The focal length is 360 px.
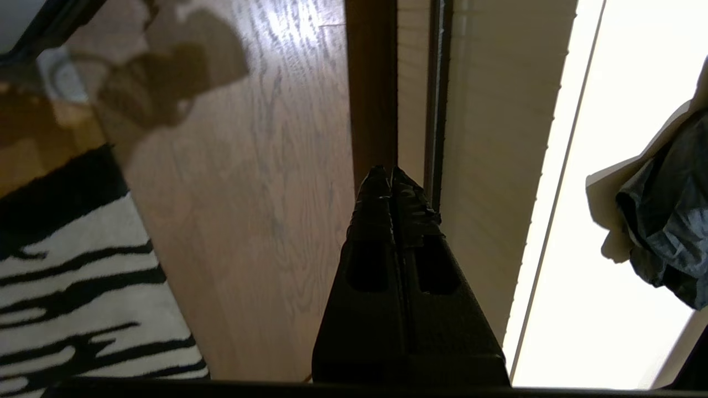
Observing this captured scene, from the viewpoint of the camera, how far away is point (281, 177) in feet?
2.17

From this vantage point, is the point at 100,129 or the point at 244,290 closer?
the point at 100,129

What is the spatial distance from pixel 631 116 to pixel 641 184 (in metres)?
0.05

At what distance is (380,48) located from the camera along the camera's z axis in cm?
60.2

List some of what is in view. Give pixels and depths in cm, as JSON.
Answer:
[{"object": "zebra rug", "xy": [83, 287], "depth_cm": 64.3}]

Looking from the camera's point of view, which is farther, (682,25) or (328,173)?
(328,173)

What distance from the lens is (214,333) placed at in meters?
0.78

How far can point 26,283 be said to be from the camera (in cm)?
61.2

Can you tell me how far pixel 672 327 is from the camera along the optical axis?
435 millimetres

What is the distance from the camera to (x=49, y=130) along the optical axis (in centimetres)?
52.3

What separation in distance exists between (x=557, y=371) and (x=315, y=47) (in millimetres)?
557

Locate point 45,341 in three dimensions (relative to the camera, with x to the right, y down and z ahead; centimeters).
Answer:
(-58.8, 26.6, 67.1)

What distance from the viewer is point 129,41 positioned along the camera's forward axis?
0.51 metres

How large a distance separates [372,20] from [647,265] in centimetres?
49.9

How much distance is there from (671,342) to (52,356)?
102.9cm

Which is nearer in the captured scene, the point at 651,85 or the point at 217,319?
the point at 651,85

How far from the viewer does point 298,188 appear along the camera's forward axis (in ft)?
2.24

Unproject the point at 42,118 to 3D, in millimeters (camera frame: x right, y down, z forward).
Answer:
(-455, -121, 514)
